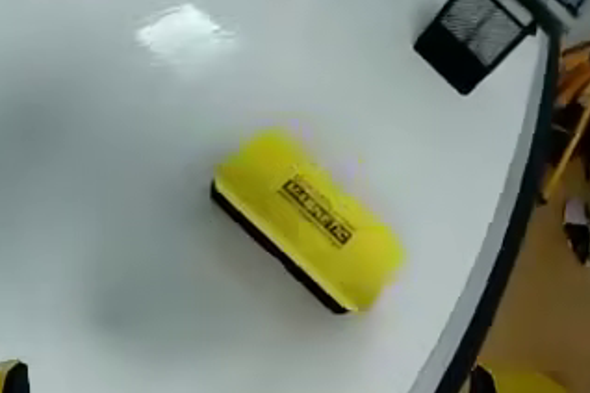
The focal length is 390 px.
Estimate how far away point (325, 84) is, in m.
0.280
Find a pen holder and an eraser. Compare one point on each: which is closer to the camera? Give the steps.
Pen holder: at (475, 30), depth ~ 27.7 cm
Eraser: at (307, 219), depth ~ 20.4 cm
Compare the depths: 20.4 < 27.7
Closer: eraser
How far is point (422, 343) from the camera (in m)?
0.216
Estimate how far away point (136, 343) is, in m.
0.185
